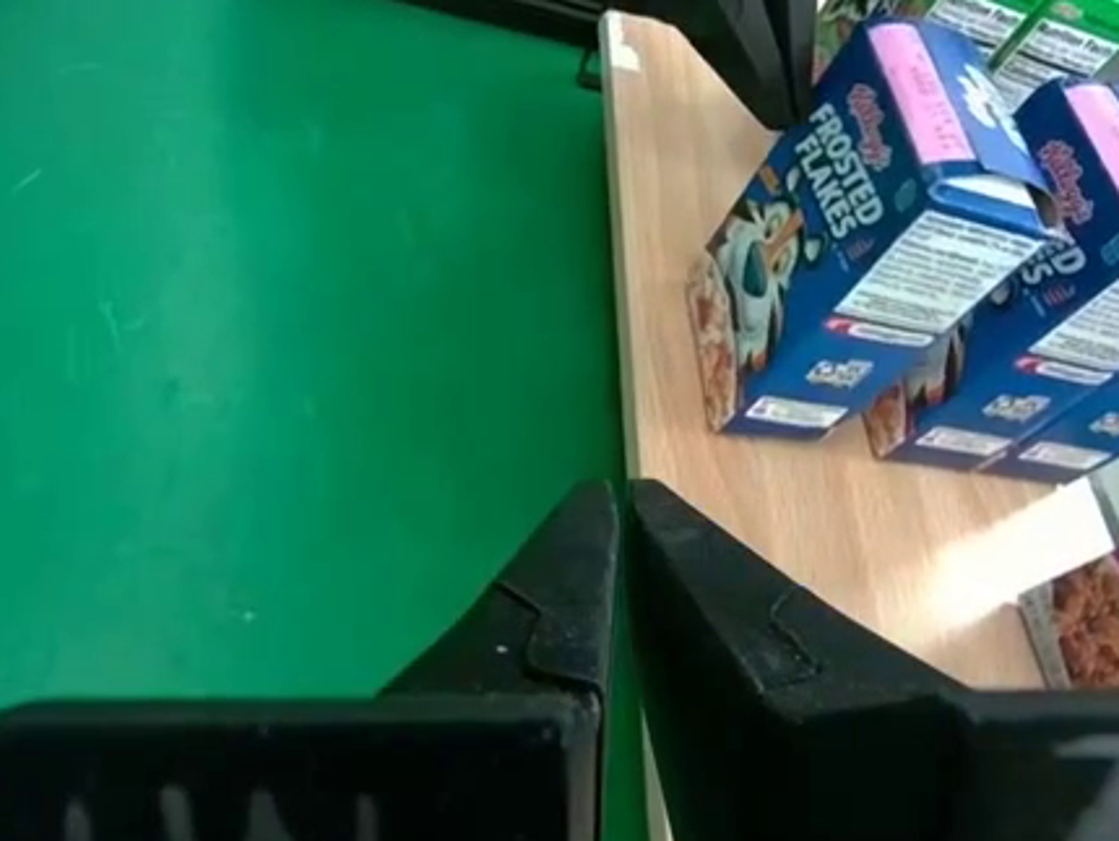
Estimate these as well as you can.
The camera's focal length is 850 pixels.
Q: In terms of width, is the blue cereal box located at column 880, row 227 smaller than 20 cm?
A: yes
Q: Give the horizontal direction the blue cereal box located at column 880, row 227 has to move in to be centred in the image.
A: left
